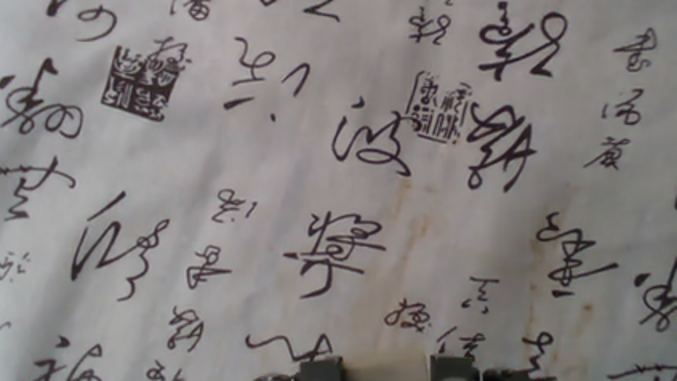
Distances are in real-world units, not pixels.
What distance is there between the spot at pixel (69, 362) and the spot at pixel (122, 280)? -> 42 mm
What distance is there between the spot at pixel (327, 306) and the spot at pixel (96, 188)? -> 120 mm
What distance is there between the spot at pixel (141, 156) and the spot at pixel (103, 204)? -> 28 mm
I'd like the distance from the camera to the spot at pixel (69, 362). -> 341 mm
